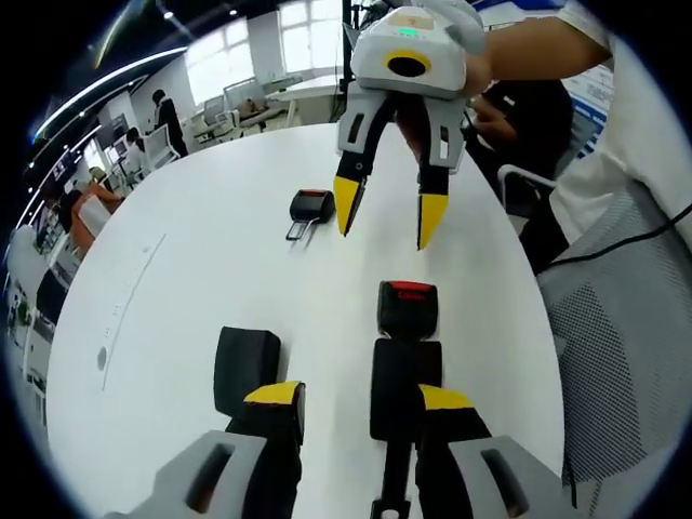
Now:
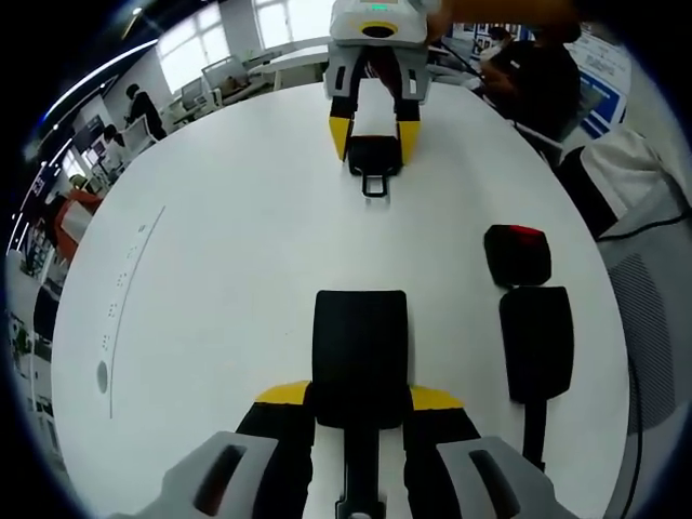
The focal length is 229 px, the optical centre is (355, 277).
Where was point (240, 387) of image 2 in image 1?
[189, 374]
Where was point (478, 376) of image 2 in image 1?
[341, 403]
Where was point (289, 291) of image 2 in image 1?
[228, 316]
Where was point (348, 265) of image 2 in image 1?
[268, 304]
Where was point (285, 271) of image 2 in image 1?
[230, 303]
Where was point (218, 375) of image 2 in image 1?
[178, 364]
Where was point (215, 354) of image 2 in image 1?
[179, 350]
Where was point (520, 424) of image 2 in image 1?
[380, 456]
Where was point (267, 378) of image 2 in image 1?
[205, 371]
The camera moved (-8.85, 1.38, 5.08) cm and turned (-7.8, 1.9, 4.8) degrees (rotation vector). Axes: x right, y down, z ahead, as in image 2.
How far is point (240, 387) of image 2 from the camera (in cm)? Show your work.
In image 1: (189, 374)
Lens distortion: too large to triangulate
Depth by eye: about 12.8 cm
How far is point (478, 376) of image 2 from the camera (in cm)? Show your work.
In image 1: (341, 403)
Lens distortion: too large to triangulate
Depth by eye: about 12.3 cm
